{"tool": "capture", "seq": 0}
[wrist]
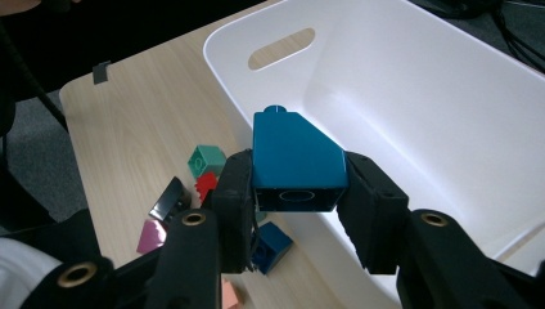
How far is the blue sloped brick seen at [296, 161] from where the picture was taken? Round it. 9 cm
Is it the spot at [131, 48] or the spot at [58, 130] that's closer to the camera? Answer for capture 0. the spot at [131, 48]
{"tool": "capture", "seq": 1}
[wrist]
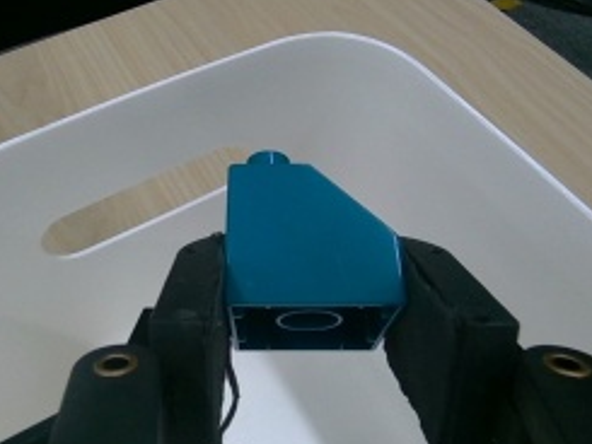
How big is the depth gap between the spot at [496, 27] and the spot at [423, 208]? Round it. 22 cm
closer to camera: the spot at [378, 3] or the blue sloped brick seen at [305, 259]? the blue sloped brick seen at [305, 259]
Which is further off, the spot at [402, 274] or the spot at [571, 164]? the spot at [571, 164]
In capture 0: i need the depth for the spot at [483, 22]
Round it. 146 cm
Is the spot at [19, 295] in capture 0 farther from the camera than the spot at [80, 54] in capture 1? no
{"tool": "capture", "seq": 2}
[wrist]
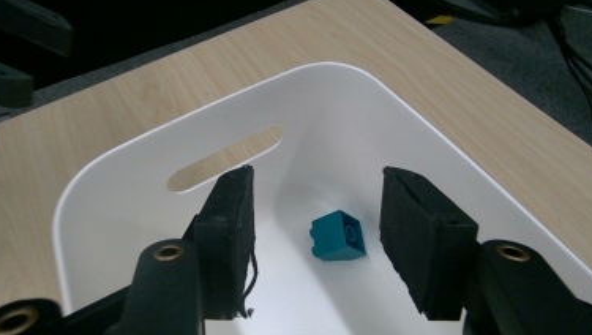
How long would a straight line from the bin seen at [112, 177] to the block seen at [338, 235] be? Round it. 17 cm
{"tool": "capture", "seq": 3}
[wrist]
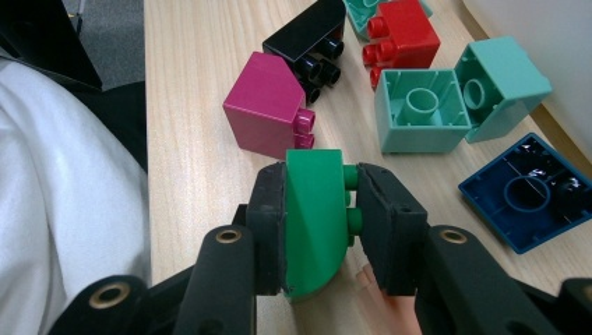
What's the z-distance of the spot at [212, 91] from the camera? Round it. 16 cm
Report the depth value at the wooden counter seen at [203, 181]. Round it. 14 cm
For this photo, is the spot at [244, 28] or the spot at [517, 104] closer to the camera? the spot at [517, 104]
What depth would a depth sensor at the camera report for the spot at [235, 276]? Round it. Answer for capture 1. 9 cm
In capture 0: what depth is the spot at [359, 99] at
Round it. 36 cm
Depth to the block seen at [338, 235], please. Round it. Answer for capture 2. 27 cm
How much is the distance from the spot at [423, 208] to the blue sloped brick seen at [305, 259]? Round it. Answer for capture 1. 12 cm
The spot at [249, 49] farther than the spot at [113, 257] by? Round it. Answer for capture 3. 3 cm
